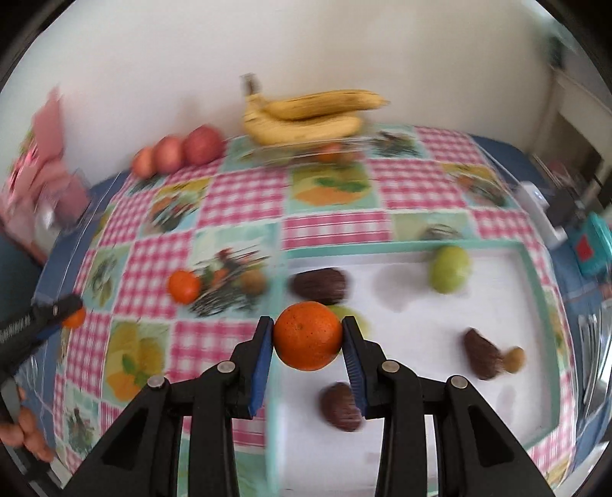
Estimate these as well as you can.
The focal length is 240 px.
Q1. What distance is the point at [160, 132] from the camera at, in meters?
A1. It's roughly 0.400 m from the lens.

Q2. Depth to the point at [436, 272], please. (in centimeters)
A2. Roughly 19.7 cm from the viewpoint.

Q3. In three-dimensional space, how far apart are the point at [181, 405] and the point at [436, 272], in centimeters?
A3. Estimated: 21.8 cm.

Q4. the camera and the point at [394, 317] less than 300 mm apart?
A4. Yes.

